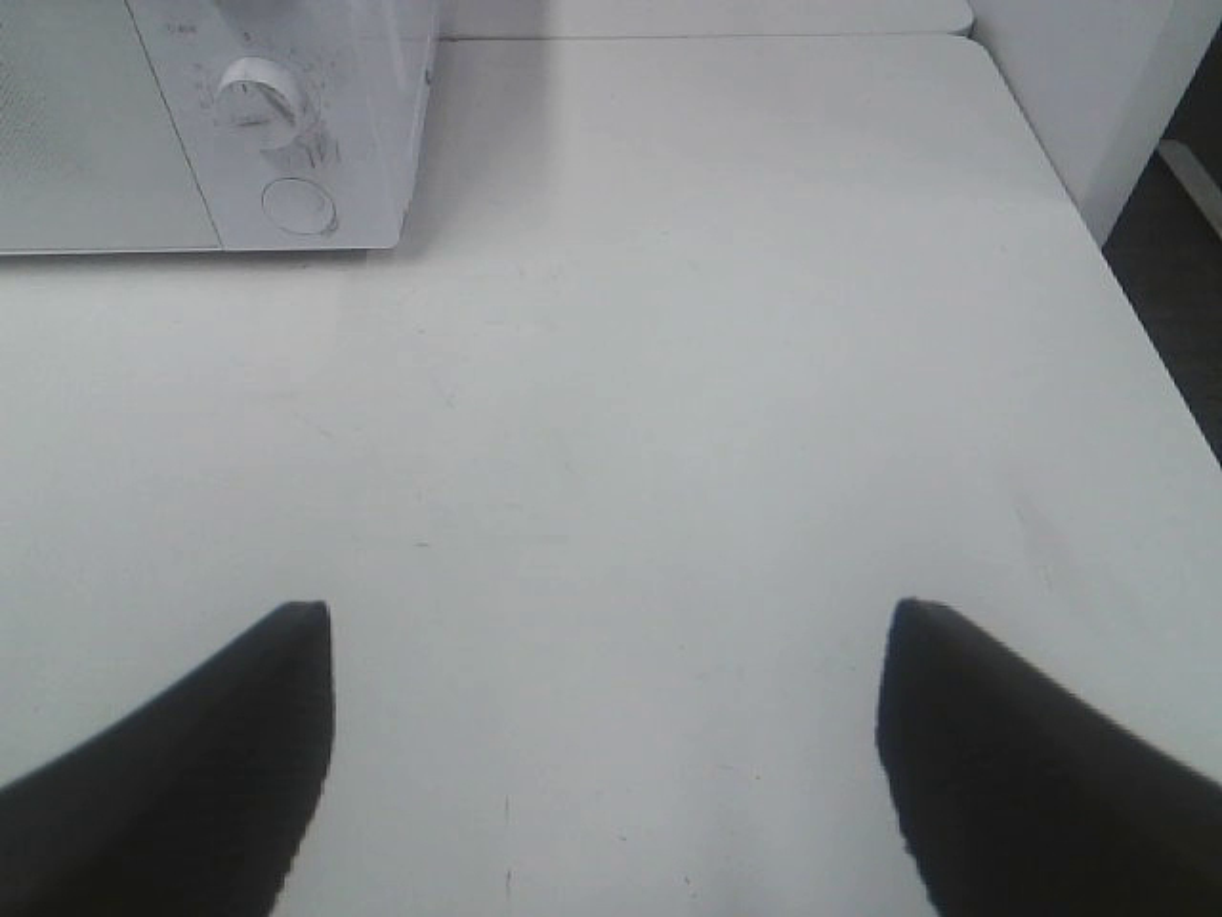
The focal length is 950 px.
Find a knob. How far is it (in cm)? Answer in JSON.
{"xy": [264, 106], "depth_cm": 42.5}
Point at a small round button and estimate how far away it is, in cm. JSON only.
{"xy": [298, 205], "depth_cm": 48.8}
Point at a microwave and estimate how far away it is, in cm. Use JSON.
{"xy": [172, 125], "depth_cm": 45.1}
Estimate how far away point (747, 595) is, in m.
0.398
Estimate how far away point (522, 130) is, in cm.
61.1
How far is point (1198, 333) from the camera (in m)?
1.573
